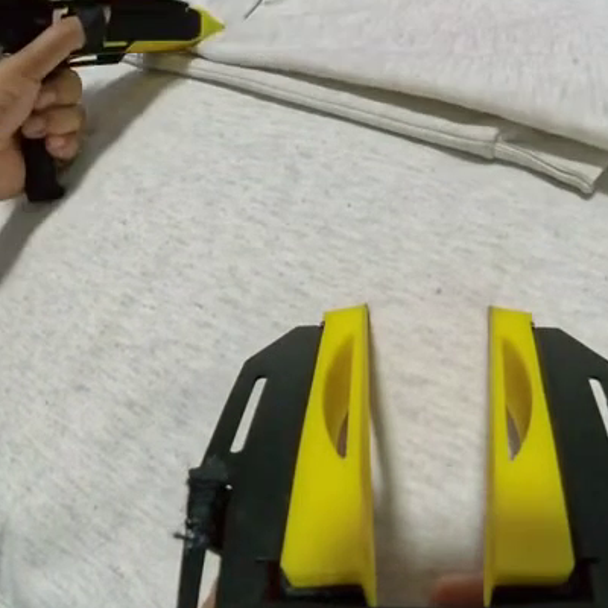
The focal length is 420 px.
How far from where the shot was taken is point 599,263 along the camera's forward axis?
183 mm

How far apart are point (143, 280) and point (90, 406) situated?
0.257 ft

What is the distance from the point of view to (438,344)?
0.622 ft

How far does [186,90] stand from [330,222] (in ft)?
0.695

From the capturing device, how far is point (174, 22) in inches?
12.88

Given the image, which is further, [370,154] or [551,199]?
[370,154]

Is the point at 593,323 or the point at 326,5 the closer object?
the point at 593,323

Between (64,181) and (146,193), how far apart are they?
0.104 metres

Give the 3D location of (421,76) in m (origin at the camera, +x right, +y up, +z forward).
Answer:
(0.070, 0.154, 0.255)

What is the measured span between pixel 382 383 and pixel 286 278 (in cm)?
7.8

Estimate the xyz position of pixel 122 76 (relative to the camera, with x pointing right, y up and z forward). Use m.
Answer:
(-0.197, 0.225, 0.392)

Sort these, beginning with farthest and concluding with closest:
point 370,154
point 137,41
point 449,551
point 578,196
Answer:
point 137,41, point 370,154, point 578,196, point 449,551

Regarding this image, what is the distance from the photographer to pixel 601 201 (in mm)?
199

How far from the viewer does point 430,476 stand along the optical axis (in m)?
0.164

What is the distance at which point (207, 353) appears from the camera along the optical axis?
220 millimetres

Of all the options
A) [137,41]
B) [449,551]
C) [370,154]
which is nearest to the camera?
[449,551]

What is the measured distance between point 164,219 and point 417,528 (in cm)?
23.1

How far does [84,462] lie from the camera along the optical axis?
0.685 feet

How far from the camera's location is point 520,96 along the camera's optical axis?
0.694 feet

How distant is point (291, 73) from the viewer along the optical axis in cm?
30.0

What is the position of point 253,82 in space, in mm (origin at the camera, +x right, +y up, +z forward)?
(-47, 169, 312)

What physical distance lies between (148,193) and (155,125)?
79 millimetres

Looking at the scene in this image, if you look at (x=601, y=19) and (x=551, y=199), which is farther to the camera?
(x=601, y=19)
